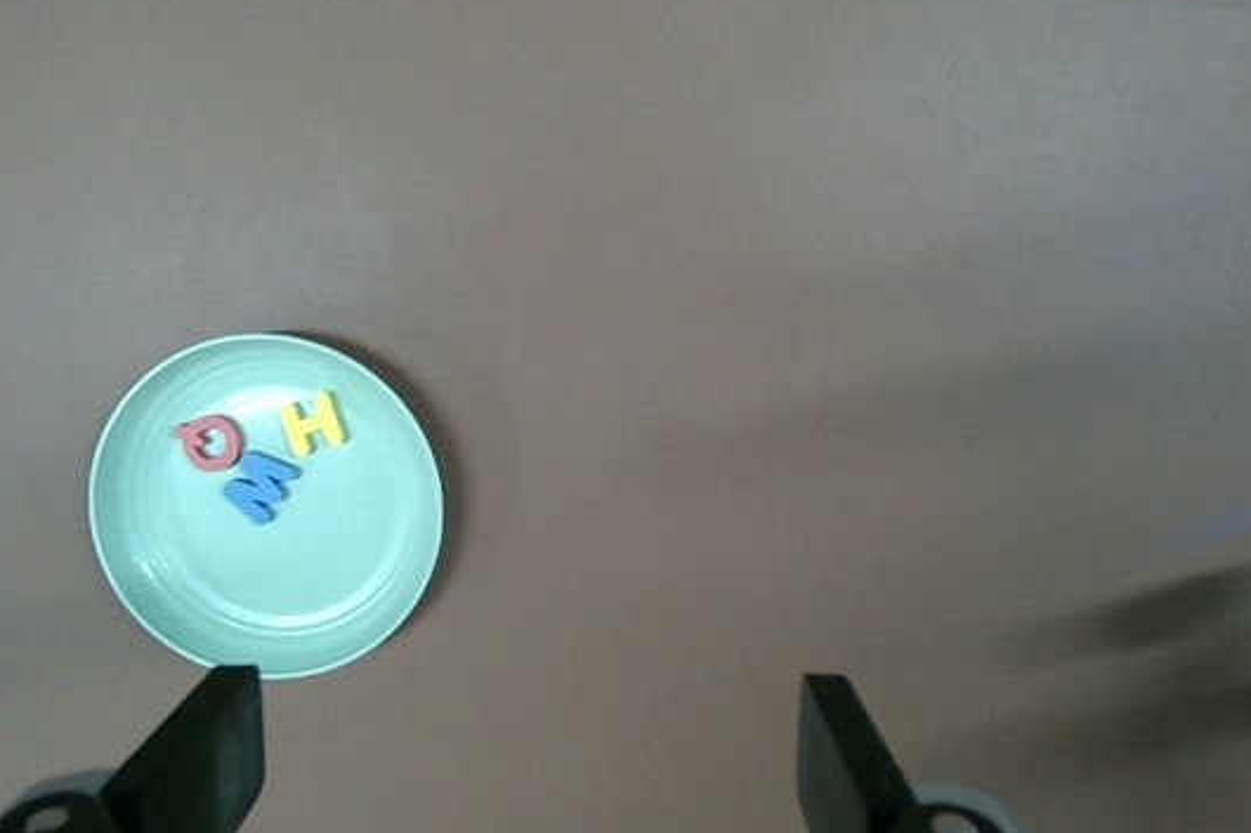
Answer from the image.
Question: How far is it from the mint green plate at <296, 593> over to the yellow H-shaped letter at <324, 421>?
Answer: 10.6 centimeters

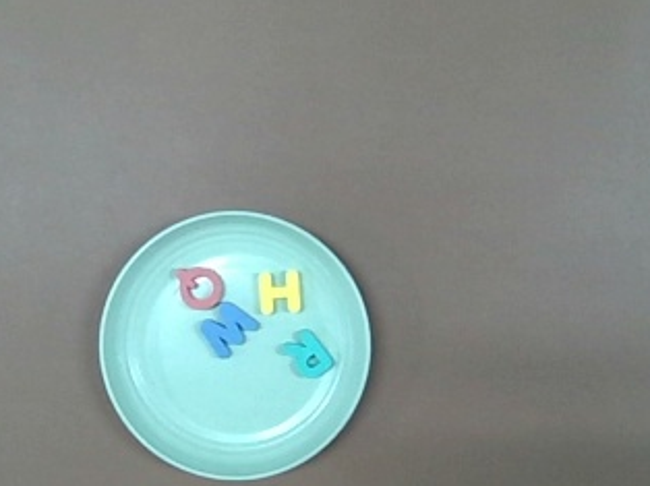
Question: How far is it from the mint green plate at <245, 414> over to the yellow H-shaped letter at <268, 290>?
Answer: 9.7 centimeters

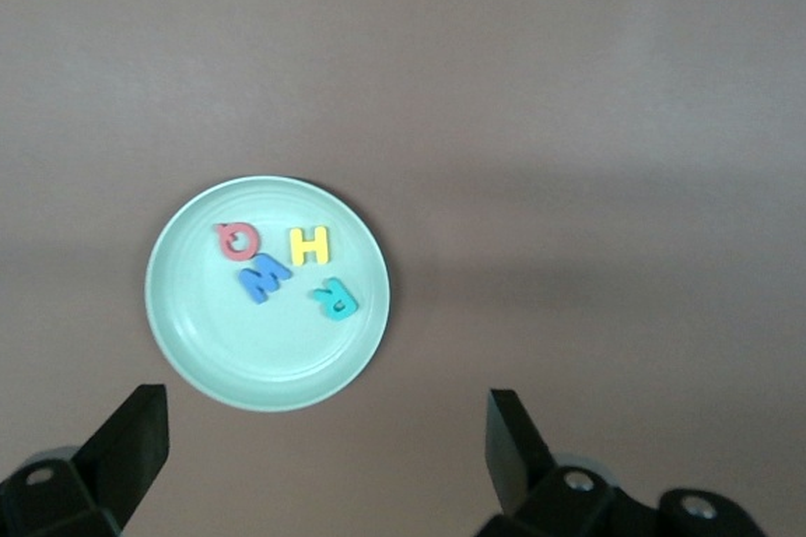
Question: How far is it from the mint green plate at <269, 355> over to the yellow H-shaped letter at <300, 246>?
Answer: 10.2 centimeters

